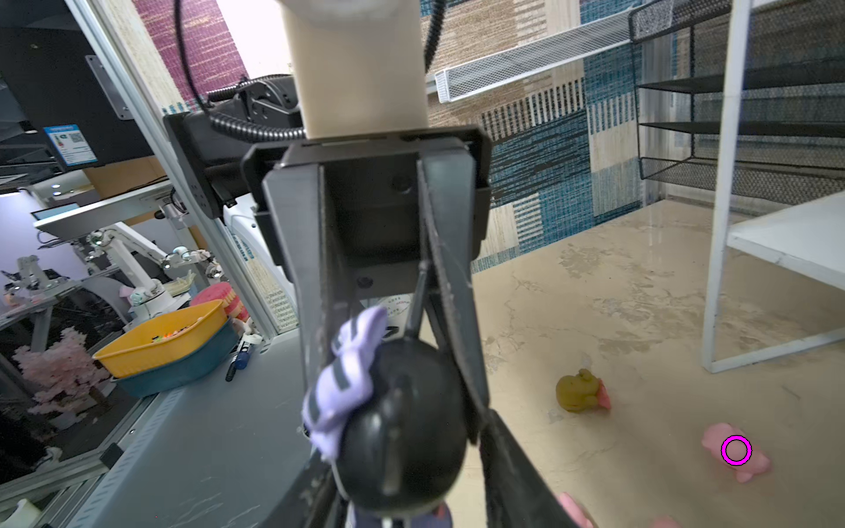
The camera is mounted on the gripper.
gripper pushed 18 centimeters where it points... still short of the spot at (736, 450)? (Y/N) N
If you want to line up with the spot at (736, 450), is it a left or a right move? right
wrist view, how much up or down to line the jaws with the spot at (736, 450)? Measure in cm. down by 15.0 centimeters
